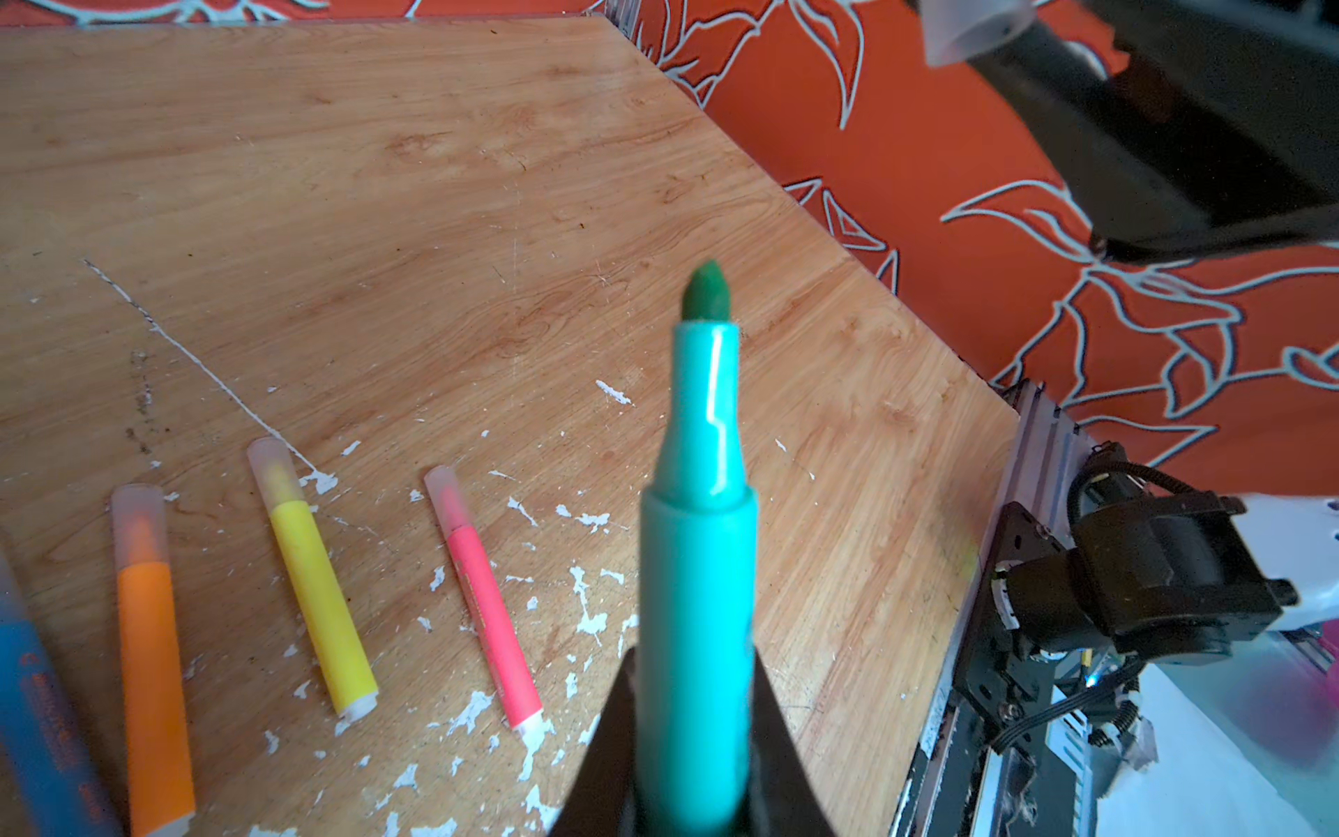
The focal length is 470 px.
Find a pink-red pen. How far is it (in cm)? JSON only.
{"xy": [518, 692], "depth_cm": 22.5}
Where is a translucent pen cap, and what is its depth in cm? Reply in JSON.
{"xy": [272, 463], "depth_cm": 23.2}
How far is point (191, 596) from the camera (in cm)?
20.7
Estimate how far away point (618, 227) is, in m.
0.433
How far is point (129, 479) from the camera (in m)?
0.219
